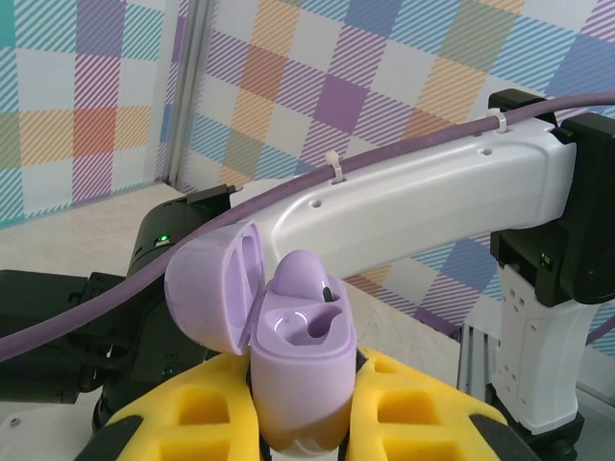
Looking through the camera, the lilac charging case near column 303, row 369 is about 6 centimetres away.
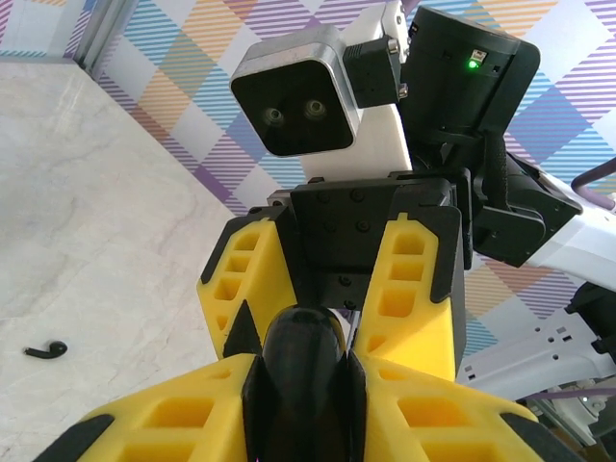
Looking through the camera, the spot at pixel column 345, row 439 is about 8 centimetres away.
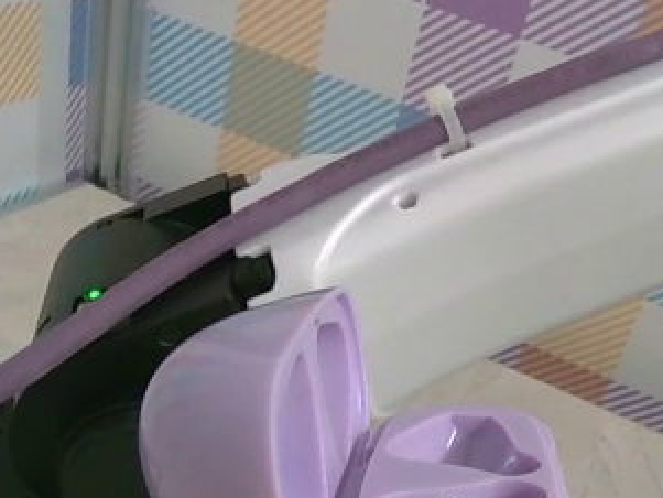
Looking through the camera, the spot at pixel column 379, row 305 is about 20 centimetres away.
